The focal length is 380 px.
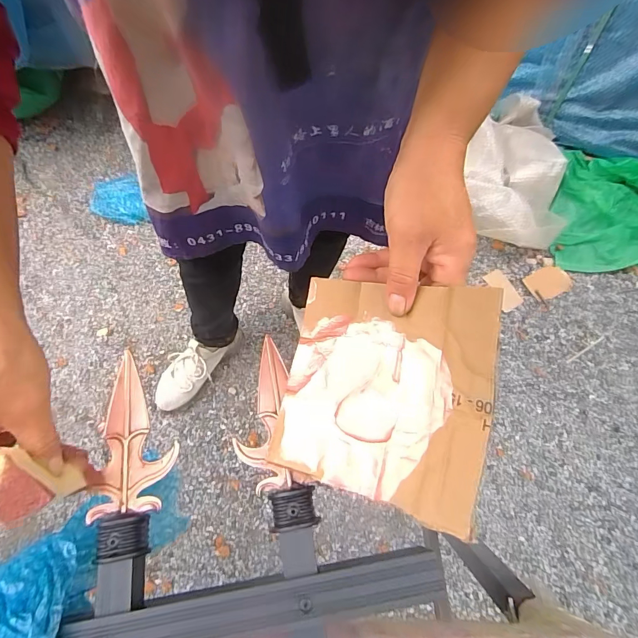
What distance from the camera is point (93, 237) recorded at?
113.2 cm

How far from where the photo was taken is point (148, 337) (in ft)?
3.358

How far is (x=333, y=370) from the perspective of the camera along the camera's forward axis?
307 mm

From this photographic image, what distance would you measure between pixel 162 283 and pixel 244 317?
267mm

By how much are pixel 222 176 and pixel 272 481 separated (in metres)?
0.354

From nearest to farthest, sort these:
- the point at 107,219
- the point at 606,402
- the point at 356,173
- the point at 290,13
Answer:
the point at 290,13 → the point at 356,173 → the point at 606,402 → the point at 107,219

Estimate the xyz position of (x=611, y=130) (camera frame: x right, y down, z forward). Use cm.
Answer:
(88.8, -57.3, 116.6)

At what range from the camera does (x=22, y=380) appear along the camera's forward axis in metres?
0.251

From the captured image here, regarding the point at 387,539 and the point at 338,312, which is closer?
the point at 338,312

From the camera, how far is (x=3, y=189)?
0.853 feet

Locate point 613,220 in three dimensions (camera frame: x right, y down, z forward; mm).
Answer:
(873, -292, 1136)

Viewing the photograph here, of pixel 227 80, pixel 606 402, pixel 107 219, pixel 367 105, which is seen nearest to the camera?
pixel 227 80

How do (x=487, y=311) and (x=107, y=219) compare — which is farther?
(x=107, y=219)

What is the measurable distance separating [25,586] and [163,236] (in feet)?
1.356

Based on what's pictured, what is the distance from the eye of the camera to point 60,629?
26.4 cm

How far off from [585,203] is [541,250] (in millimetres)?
211

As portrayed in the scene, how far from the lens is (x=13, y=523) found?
0.736 feet

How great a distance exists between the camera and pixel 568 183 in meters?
1.204

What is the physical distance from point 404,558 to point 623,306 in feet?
3.775

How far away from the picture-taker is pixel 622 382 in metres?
1.054

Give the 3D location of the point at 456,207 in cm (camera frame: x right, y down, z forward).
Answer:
(9.0, -7.3, 25.0)

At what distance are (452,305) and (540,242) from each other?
1.017 m
